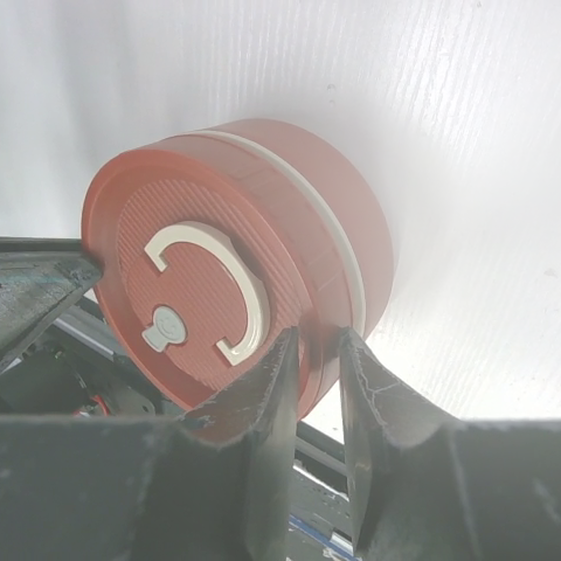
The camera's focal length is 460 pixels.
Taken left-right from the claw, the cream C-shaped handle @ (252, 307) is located 2 cm to the left.
